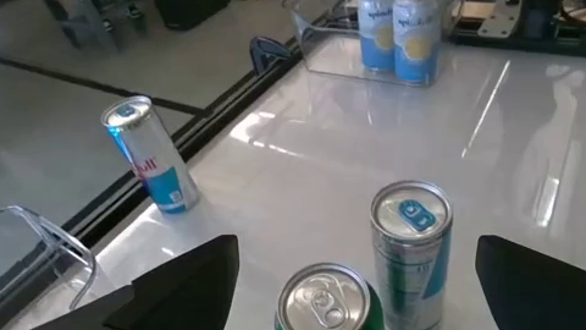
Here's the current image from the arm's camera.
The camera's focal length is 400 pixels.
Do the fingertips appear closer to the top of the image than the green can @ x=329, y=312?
Yes
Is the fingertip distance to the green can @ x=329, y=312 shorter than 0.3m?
Yes
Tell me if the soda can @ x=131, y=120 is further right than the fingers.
No
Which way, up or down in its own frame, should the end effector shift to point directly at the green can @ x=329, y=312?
down
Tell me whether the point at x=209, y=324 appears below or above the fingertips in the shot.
Below
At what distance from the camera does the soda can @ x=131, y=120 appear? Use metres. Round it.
0.39
